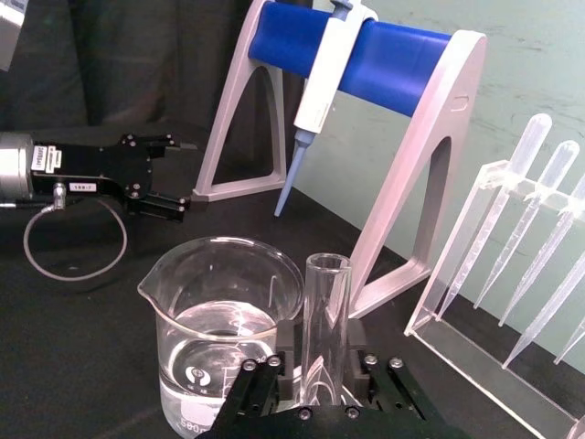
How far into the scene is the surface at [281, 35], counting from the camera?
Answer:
0.42 m.
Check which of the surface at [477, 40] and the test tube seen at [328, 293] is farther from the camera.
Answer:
The surface at [477, 40].
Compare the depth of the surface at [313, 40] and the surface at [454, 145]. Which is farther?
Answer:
The surface at [313, 40].
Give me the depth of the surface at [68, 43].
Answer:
0.62 m.
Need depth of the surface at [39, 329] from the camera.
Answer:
0.31 m.
